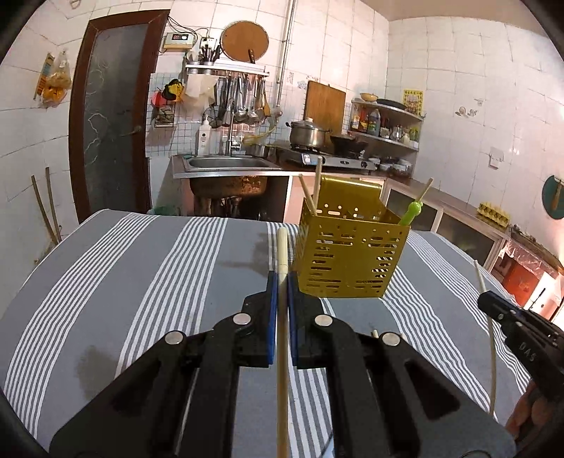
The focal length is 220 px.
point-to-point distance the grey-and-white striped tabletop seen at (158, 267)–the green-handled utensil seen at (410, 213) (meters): 0.39
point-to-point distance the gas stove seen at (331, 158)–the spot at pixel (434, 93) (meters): 1.46
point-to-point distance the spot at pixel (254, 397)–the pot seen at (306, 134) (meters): 1.41
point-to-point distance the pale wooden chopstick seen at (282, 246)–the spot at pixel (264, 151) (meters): 1.49
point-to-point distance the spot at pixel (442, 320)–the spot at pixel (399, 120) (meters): 2.16
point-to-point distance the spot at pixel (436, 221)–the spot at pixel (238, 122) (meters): 1.55
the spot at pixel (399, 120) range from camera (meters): 1.79
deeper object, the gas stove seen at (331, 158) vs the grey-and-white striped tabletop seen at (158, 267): gas stove
